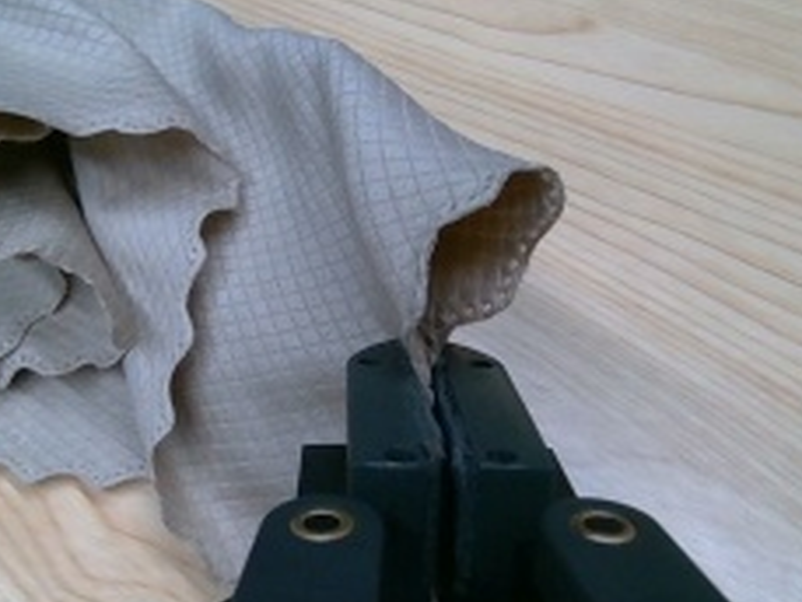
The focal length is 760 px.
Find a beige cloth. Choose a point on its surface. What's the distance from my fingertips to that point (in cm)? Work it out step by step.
Where the fingertips would meet: pixel (416, 425), depth ≈ 11.2 cm
Beige cloth: pixel (159, 208), depth ≈ 11.6 cm
Ahead = object depth - fingertip depth = 11.6 - 11.2 = 0.4 cm
Right of the fingertips ≈ -3.9 cm
Down from the fingertips ≈ -3.3 cm
Straight-line distance = √(ahead² + right² + down²) = √(0.4² + (-3.9)² + (-3.3)²) = 5.1 cm
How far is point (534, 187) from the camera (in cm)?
9.7
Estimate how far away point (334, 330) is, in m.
0.104
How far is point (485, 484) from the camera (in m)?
0.074
